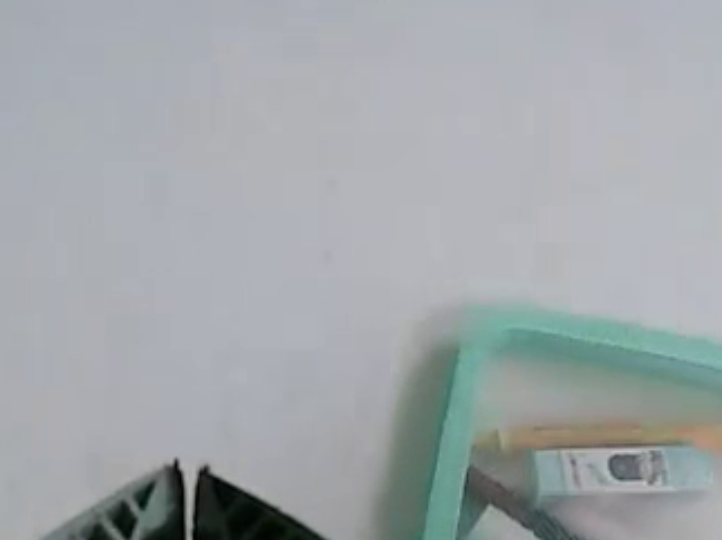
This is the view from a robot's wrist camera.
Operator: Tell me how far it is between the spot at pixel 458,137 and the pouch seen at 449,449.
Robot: ~129 millimeters.
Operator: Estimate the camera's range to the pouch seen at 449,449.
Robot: ~348 millimeters.
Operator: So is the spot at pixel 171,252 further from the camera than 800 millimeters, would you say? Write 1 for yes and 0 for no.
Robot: 0
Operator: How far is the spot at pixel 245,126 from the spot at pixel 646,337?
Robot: ~170 millimeters.
